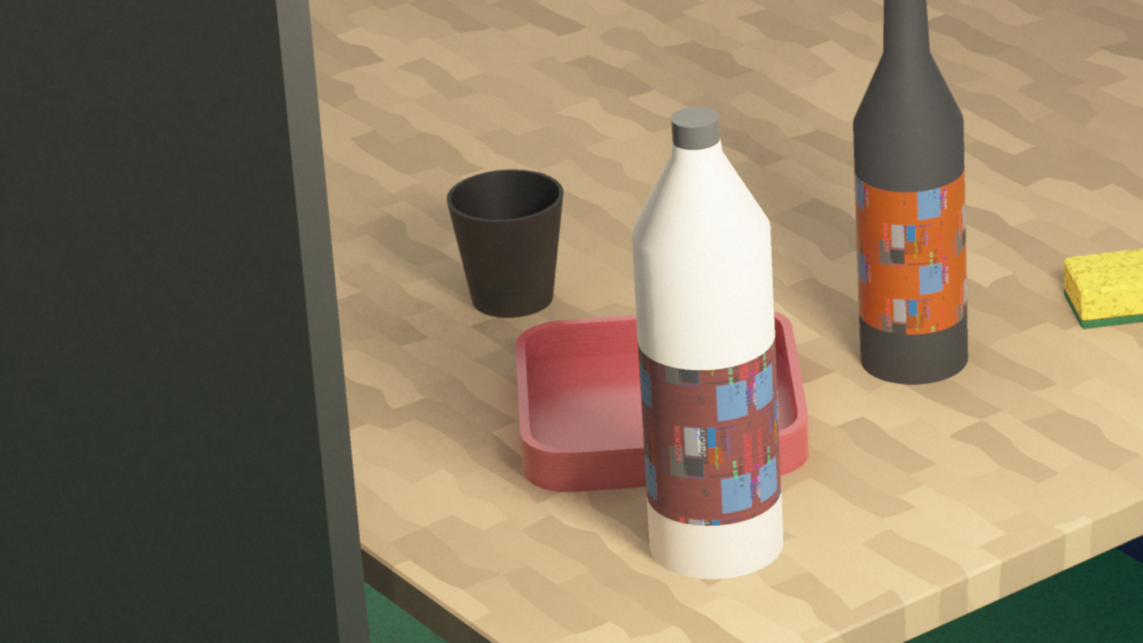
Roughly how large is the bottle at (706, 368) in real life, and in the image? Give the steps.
Real span ≈ 31.8 cm
Opposite edges: (695, 107), (716, 578)
Span in the image = √((716 - 695)² + (578 - 107)²) = 471 px
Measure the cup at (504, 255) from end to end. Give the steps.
Real span ≈ 11.1 cm
Opposite edges: (504, 170), (504, 317)
Span in the image = 317 - 170 = 147 px
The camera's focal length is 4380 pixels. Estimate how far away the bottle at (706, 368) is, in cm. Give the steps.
Depth = focal length · real span / span in the image = 4380 · 31.8 / 471 = 295.7 cm
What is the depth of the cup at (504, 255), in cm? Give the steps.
Depth = focal length · real span / span in the image = 4380 · 11.1 / 147 = 330.7 cm
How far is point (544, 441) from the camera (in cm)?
300.9
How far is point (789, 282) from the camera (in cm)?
320.2
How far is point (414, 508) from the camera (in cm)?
294.5
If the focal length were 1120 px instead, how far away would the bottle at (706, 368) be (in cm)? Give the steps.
Depth = focal length · real span / span in the image = 1120 · 31.8 / 471 = 75.6 cm
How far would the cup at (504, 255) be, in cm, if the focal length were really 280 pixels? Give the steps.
Depth = focal length · real span / span in the image = 280 · 11.1 / 147 = 21.1 cm
